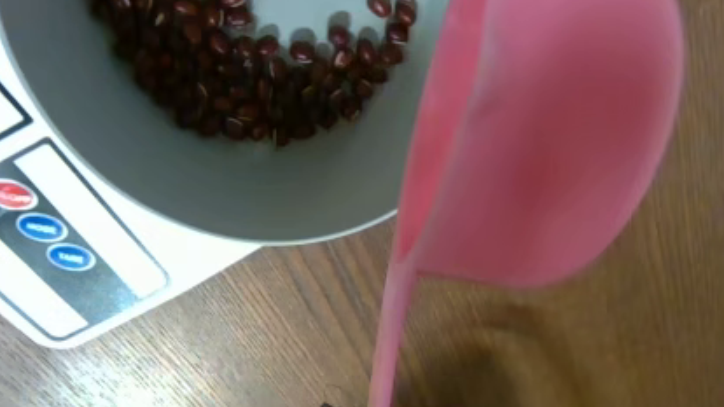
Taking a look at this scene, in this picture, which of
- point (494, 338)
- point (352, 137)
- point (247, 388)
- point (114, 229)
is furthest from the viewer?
point (494, 338)

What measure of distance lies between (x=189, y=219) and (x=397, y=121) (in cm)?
7.0

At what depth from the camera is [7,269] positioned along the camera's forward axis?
204 mm

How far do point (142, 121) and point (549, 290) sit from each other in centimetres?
22.9

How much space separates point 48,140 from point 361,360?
0.176m

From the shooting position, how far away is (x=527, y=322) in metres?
0.310

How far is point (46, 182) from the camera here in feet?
0.631

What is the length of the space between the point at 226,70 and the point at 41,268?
0.104m

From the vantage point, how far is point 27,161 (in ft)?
0.617

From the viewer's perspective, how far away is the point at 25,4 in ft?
0.405

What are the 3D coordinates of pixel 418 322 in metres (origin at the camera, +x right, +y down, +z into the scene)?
(0.029, 0.061, 0.288)

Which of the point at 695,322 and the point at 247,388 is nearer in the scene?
the point at 247,388

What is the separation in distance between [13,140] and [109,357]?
108 mm

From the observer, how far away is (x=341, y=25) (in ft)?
0.585

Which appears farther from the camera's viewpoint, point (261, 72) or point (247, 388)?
point (247, 388)

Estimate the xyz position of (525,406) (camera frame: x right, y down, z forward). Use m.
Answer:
(0.101, 0.125, 0.339)

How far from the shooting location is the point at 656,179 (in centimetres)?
29.3

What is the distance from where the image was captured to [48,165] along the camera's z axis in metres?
0.189

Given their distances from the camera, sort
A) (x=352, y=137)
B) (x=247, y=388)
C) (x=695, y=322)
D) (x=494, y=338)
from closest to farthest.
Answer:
(x=352, y=137) < (x=247, y=388) < (x=494, y=338) < (x=695, y=322)

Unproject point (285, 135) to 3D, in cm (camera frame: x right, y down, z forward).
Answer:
(-2.4, -2.1, 18.2)

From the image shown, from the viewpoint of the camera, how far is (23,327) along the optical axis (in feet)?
0.711

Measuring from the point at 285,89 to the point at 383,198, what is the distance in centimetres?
4.9

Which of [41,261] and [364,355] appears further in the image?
[364,355]
